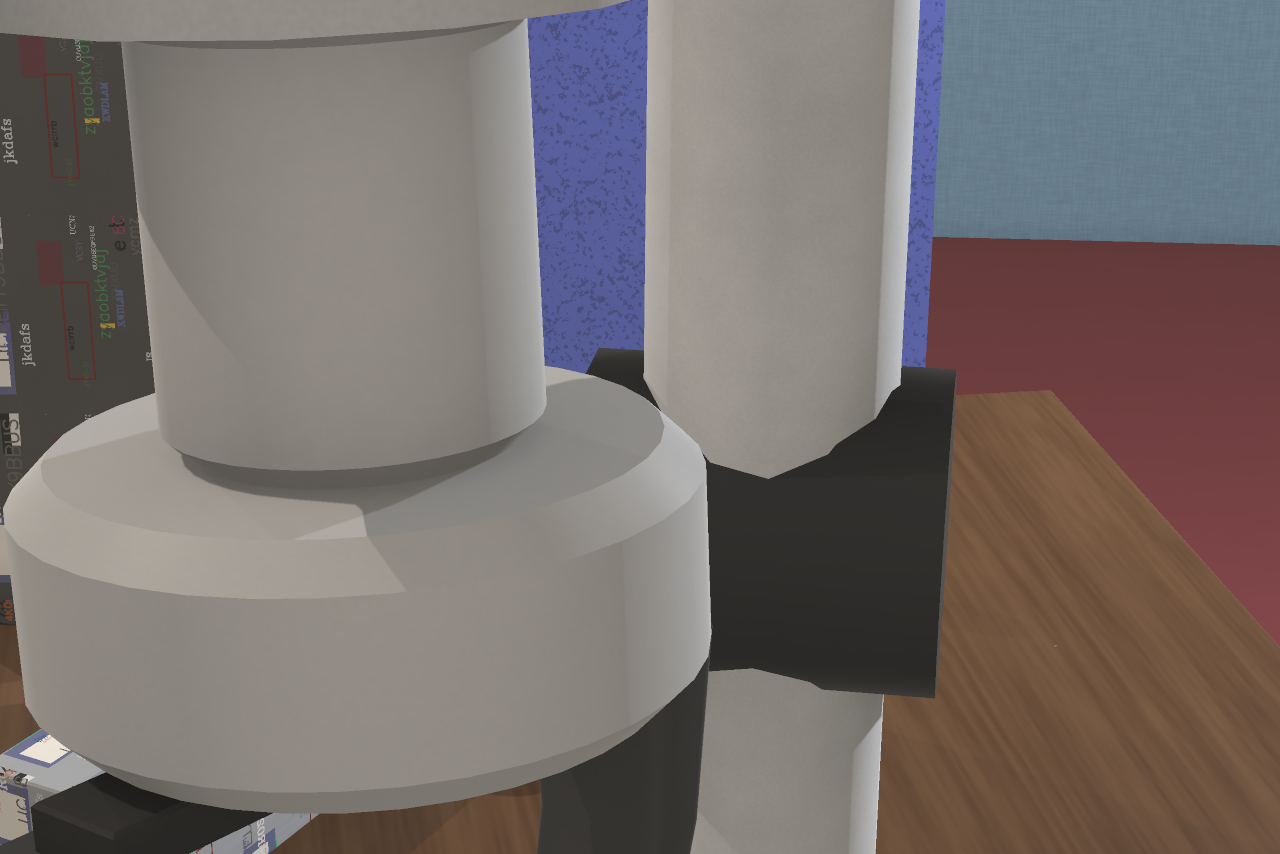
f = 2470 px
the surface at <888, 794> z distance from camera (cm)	97.2
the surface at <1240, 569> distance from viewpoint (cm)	282.8
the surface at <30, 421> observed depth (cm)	106.5
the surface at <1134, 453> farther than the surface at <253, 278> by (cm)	290.1
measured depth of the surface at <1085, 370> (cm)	342.6
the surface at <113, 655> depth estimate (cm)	24.7
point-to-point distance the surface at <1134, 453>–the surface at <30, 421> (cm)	226.6
